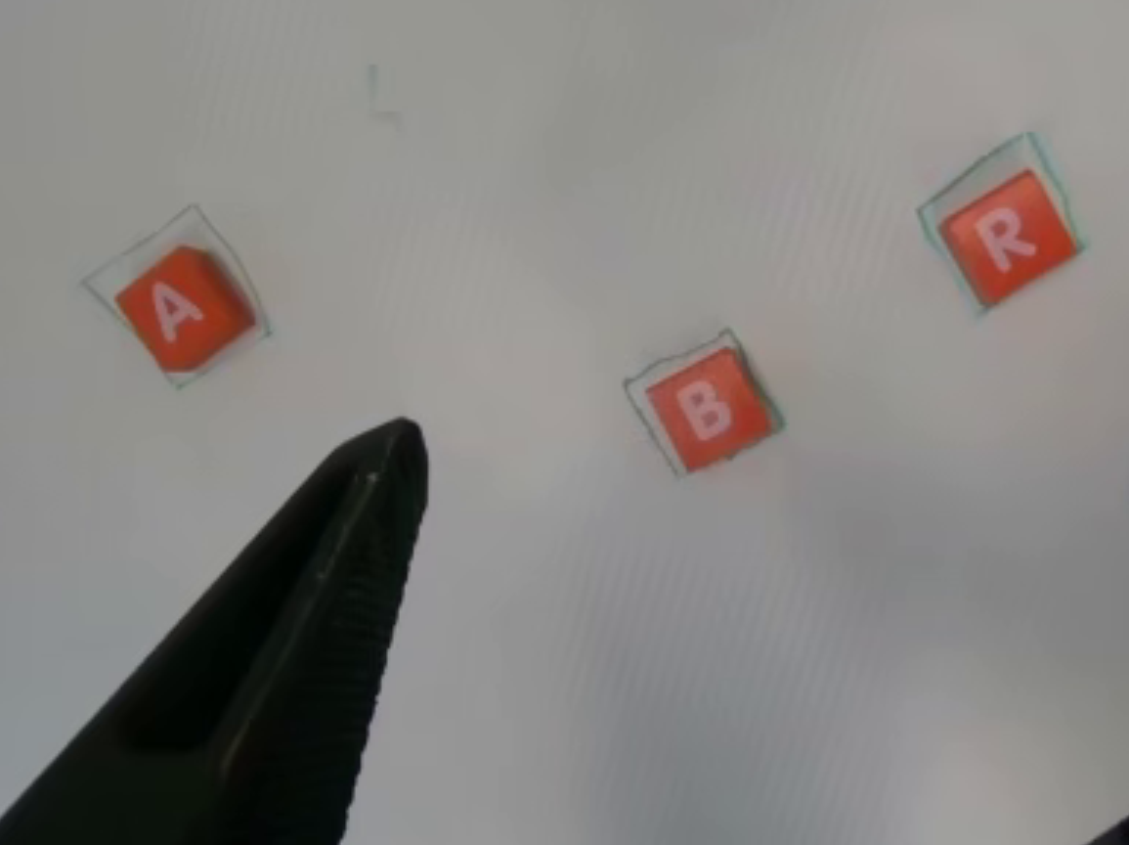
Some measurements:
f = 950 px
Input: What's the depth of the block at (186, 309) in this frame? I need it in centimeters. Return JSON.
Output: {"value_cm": 31}
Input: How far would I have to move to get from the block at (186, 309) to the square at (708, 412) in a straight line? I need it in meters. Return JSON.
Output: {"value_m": 0.17}
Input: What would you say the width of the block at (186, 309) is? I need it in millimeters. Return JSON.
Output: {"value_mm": 35}
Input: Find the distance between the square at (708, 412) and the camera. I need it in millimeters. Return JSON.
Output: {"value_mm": 297}
